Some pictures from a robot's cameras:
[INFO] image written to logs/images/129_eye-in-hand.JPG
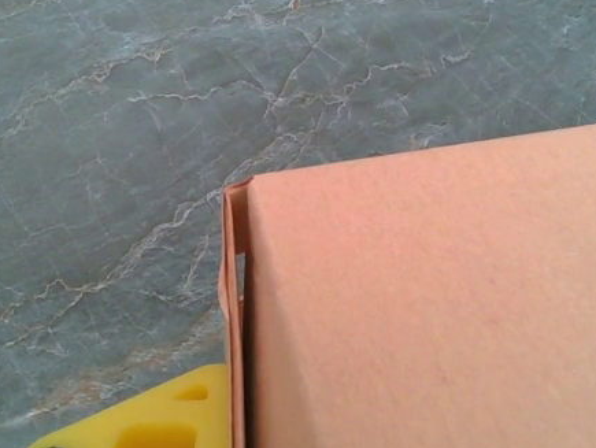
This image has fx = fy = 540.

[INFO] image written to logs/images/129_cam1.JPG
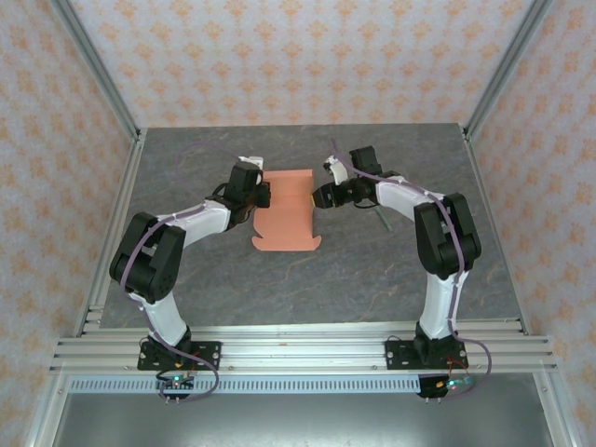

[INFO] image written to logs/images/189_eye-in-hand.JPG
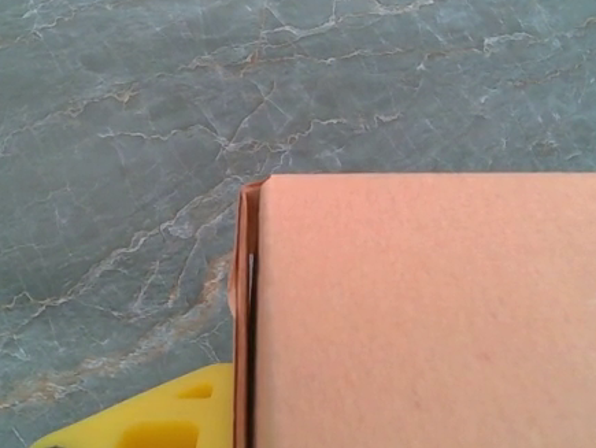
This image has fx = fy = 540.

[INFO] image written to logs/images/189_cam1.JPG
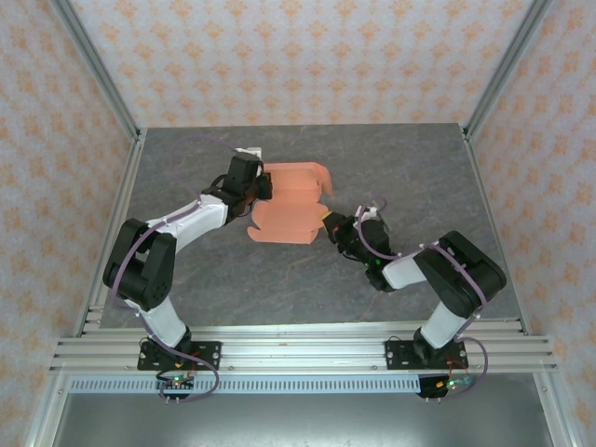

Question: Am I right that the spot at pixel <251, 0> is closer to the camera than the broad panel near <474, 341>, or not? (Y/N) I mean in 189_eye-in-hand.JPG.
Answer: N

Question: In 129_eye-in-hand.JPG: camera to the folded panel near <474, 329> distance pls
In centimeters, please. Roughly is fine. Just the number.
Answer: 8

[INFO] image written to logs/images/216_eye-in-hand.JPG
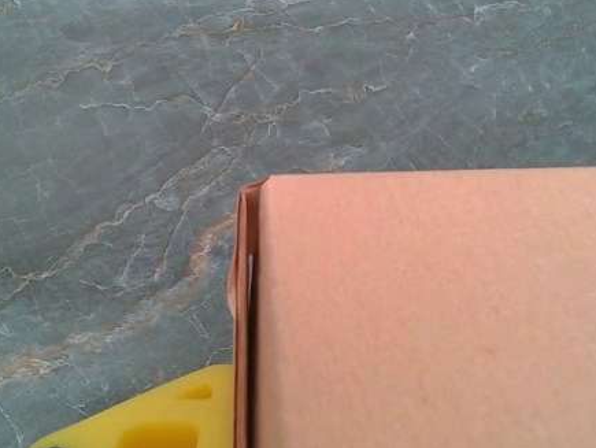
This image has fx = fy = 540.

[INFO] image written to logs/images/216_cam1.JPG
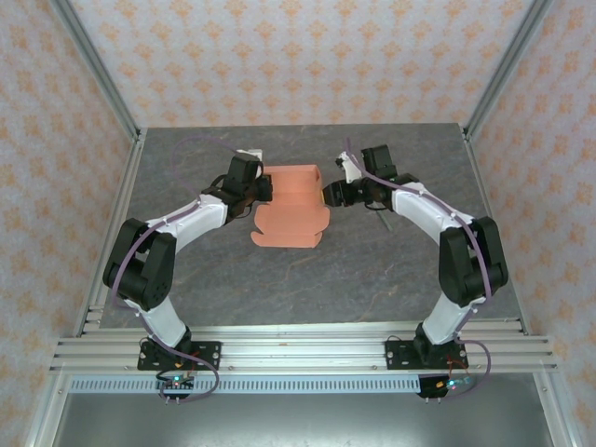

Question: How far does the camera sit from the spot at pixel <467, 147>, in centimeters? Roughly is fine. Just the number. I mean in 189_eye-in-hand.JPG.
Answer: 29

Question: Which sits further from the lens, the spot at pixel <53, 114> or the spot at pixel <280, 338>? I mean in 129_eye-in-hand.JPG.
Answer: spot at pixel <53, 114>

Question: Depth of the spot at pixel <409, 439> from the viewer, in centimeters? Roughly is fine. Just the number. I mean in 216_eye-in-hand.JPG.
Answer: 5

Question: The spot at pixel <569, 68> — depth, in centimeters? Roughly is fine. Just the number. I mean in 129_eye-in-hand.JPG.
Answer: 25

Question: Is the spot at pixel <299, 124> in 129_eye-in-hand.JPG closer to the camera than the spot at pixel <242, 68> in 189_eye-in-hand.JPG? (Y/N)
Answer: Y

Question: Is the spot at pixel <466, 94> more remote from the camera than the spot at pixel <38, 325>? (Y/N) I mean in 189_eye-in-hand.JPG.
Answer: Y

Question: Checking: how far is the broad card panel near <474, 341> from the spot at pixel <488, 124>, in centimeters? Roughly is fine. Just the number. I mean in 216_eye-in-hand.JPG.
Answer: 25

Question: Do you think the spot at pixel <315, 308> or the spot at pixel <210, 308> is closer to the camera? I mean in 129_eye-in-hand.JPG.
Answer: spot at pixel <315, 308>

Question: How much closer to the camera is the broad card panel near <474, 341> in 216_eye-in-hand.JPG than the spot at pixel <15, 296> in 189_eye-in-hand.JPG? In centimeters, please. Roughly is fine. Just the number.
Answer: 14

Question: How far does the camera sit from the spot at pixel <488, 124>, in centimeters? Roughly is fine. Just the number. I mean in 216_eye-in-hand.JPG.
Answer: 29

